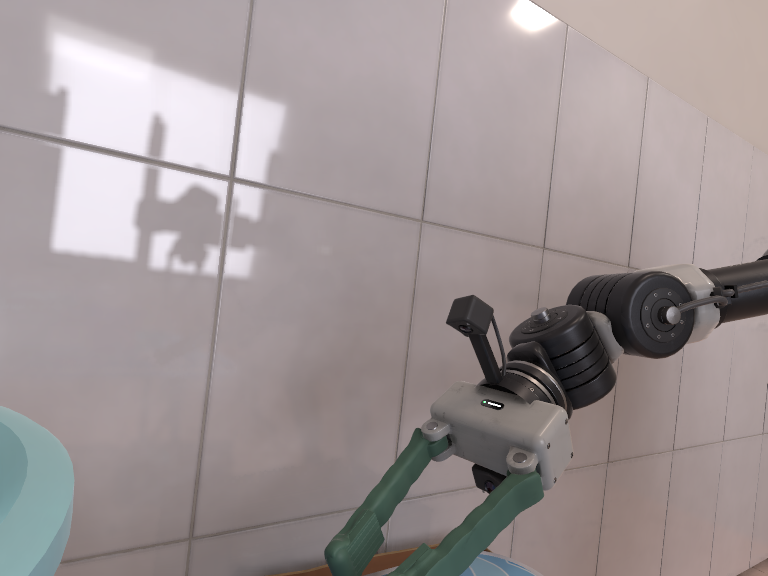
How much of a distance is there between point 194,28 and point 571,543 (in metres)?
1.166

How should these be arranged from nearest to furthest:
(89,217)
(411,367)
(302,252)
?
(89,217) < (302,252) < (411,367)

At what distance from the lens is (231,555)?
2.021ft

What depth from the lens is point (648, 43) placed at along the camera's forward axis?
3.557 ft

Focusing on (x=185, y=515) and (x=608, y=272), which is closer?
(x=185, y=515)

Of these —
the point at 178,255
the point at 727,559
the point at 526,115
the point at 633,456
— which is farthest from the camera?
the point at 727,559

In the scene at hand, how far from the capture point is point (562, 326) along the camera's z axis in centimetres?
39.3

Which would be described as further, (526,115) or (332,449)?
(526,115)

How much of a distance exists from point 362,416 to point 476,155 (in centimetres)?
47.6

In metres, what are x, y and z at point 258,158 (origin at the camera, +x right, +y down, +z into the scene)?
(-0.162, -0.167, 0.608)

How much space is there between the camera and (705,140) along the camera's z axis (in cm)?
125.9

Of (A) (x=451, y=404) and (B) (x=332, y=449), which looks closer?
(A) (x=451, y=404)

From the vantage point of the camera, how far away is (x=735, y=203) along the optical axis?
1375 mm

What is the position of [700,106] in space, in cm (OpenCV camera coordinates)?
(82.8, -47.5, 123.2)

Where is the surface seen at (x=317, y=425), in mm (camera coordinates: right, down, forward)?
(-95, 197, 674)

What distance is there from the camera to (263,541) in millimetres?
639

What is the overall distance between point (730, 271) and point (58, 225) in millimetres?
678

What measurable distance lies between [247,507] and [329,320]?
0.270 metres

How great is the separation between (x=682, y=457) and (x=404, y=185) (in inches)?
44.67

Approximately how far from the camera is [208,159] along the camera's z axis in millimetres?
575

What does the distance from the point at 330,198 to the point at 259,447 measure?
35.4 cm

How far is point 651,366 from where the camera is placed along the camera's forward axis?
116.6 centimetres

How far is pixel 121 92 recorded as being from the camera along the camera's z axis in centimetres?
52.2
